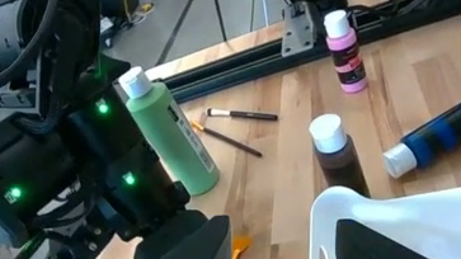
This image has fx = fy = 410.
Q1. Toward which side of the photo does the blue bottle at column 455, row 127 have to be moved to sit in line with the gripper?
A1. Left

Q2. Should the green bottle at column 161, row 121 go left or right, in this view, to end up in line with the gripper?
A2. Right

